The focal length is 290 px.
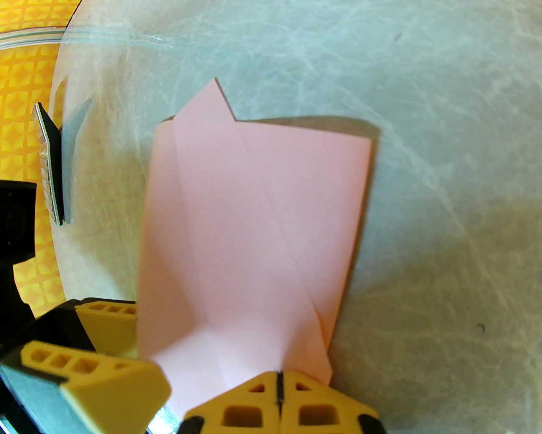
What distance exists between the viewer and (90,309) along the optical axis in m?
0.12

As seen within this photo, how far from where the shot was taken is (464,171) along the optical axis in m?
0.05

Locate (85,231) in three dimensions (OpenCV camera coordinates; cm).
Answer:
(-18.3, -0.3, 22.3)

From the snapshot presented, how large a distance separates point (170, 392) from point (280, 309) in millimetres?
53

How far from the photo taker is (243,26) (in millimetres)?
72

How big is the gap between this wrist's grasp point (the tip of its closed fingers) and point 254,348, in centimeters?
1.4

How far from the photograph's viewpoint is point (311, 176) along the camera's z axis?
2.77 inches

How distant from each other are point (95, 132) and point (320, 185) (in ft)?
0.61

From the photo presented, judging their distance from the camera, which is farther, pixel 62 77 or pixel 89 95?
pixel 62 77

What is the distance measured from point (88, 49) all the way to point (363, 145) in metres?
0.29

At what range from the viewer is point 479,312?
4.9cm

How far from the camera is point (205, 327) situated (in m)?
0.11

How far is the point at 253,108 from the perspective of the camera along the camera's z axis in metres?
0.08

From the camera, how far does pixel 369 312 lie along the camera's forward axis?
68mm

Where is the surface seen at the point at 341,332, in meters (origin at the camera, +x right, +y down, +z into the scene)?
(0.018, 0.027, 0.074)

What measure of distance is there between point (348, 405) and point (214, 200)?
0.247 ft

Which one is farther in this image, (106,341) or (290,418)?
(106,341)

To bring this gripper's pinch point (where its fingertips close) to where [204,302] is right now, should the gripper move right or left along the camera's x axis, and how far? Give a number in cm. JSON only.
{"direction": "left", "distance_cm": 3.0}

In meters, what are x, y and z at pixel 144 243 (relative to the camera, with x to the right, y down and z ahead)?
(-0.066, 0.005, 0.130)

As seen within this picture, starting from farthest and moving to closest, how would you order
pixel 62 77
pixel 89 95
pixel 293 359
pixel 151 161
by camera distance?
pixel 62 77 > pixel 89 95 > pixel 151 161 > pixel 293 359

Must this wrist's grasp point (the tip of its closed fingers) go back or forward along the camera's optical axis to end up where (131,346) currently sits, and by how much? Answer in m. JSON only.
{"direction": "forward", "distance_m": 0.035}

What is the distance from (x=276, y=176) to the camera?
76 millimetres

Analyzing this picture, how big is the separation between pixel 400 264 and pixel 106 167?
0.18 metres

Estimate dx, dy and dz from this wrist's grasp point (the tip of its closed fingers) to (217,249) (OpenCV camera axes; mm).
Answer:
(-22, -44, 4)

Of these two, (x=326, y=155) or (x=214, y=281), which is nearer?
(x=326, y=155)

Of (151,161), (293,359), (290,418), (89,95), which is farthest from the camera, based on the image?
(89,95)

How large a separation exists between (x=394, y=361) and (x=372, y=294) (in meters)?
0.02
